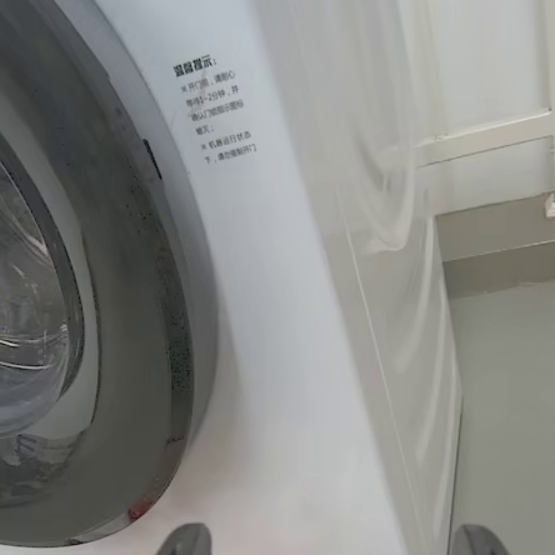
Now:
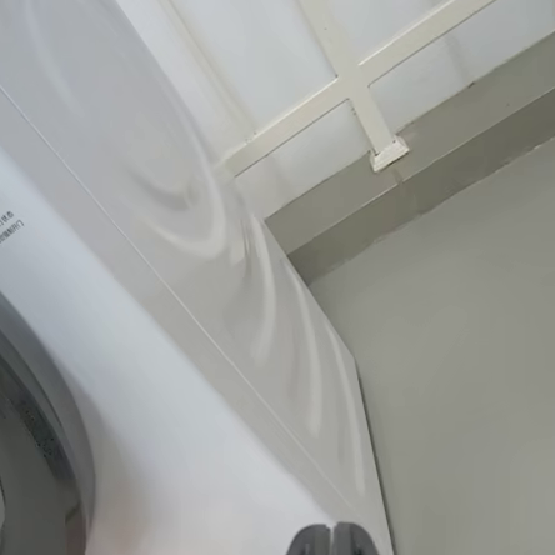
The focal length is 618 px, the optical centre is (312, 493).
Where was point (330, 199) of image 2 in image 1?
[491, 226]
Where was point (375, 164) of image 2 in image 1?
[550, 209]
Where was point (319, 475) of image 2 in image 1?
[411, 506]
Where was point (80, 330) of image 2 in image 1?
[259, 277]
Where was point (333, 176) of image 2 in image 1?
[500, 205]
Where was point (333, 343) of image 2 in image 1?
[452, 371]
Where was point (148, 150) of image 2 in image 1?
[376, 117]
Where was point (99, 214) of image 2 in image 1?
[326, 167]
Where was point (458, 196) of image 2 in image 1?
out of view
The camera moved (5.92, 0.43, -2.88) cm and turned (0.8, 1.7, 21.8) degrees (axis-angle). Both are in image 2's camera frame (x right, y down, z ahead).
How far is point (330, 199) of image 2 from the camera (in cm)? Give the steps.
In image 1: (491, 226)
Lens distortion: small
Without the rotation = (491, 226) rotated by (-0.8, -1.7, -21.8) degrees = (362, 194)
Parallax in x = 362 - 330 = 32 px
Pixels from centre = 362 - 312 = 50 px
Depth = (focal length · move right - pixels from centre · move ahead) / parallax = (618 · 5.92 - 50 · (-2.88)) / 32 = (3658.56 - (-144)) / 32 = 3802.56 / 32 = 118.8 cm
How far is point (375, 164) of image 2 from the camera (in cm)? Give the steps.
In image 1: (550, 209)
Lens distortion: small
Without the rotation = (550, 209) rotated by (-0.8, -1.7, -21.8) degrees = (410, 158)
Parallax in x = 410 - 375 = 35 px
Pixels from centre = 410 - 312 = 98 px
Depth = (focal length · move right - pixels from centre · move ahead) / parallax = (618 · 5.92 - 98 · (-2.88)) / 35 = (3658.56 - (-282.24)) / 35 = 3940.8 / 35 = 112.6 cm
